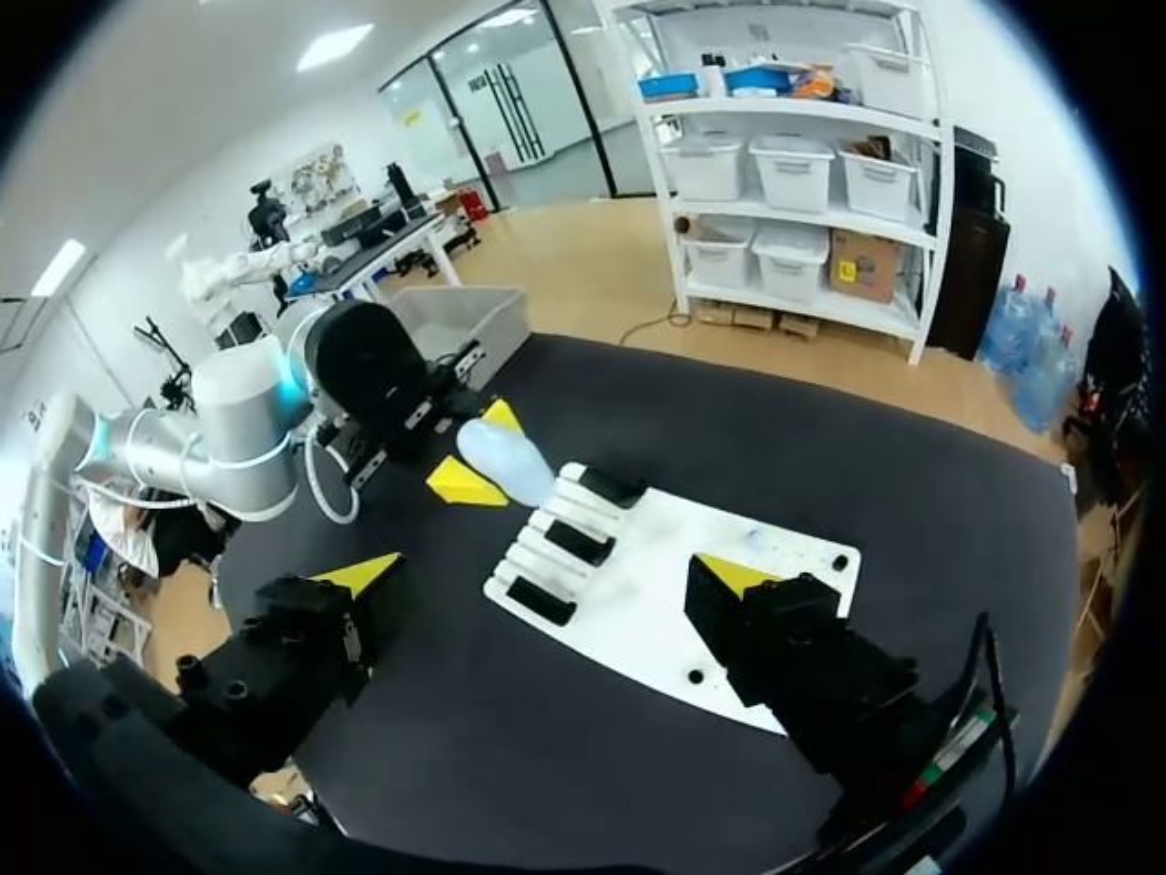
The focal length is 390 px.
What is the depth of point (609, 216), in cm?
291.9
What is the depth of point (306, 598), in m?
0.063
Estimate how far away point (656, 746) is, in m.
0.200
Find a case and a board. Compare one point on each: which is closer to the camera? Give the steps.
Case: at (501, 462), depth ~ 18.2 cm
Board: at (656, 611), depth ~ 26.9 cm
Compare the depths: 18.2 < 26.9
Closer: case
